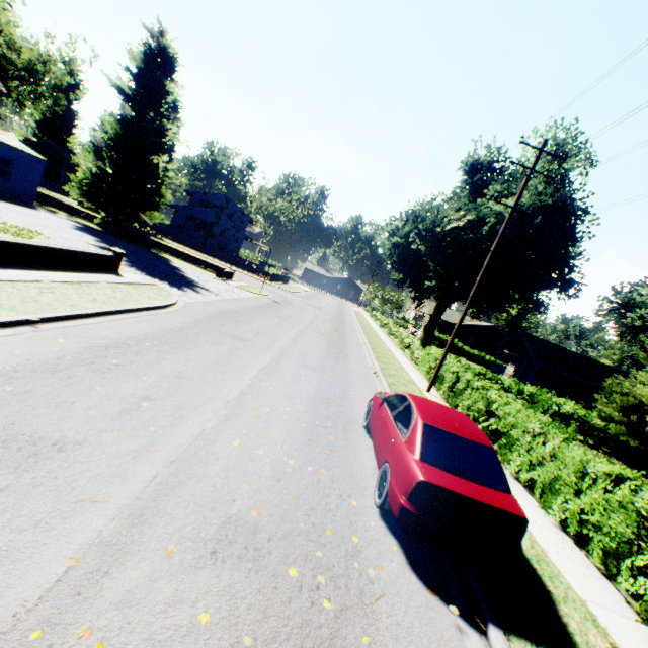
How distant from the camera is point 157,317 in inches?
407

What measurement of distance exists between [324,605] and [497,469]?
3.30 meters

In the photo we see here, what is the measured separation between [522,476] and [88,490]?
9.27 m

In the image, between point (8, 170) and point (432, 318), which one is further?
point (432, 318)

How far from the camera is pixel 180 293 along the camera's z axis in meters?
14.9

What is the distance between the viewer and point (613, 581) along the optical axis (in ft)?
19.0

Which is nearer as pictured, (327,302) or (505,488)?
(505,488)

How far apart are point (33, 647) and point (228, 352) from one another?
7647 millimetres

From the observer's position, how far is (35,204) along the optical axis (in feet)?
83.7

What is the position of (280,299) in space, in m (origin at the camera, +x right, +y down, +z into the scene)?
(-3.88, -2.23, 29.19)

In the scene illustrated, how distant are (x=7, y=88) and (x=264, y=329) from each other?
36641 millimetres

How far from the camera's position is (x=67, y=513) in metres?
3.22

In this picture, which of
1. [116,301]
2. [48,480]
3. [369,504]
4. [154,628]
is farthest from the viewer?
[116,301]

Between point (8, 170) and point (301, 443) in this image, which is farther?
point (8, 170)

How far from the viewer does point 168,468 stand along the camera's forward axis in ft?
14.2

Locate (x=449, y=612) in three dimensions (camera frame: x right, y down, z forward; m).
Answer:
(1.51, 3.48, 3.92)

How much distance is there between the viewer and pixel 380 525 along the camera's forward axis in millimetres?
4922

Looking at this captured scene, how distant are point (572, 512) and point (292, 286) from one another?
4960 centimetres

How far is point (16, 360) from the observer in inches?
208

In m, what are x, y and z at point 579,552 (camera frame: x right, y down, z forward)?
(5.01, 4.47, 6.34)

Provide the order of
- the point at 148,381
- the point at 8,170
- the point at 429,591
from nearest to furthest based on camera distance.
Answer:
the point at 429,591
the point at 148,381
the point at 8,170

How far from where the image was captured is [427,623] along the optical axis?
3.66 metres

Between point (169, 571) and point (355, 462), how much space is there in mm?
4018
